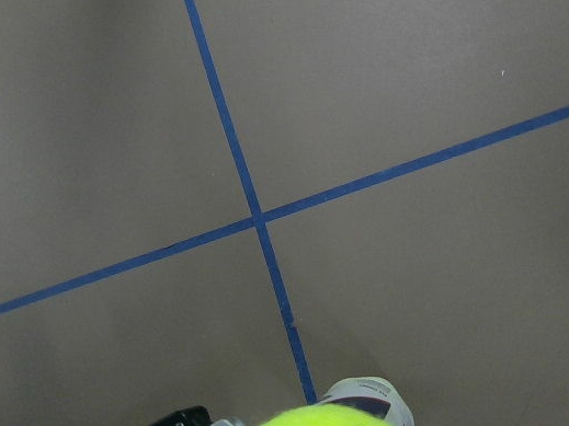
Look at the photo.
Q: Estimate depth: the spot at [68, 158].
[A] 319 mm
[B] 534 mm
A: B
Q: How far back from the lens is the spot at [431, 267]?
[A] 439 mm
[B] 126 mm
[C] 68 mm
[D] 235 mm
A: A
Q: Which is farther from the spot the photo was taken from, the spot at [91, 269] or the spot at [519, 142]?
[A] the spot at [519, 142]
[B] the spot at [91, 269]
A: B
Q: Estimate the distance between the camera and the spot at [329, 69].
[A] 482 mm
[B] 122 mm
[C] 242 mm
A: A
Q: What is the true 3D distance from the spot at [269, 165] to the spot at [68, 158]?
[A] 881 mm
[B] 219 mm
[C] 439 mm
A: B
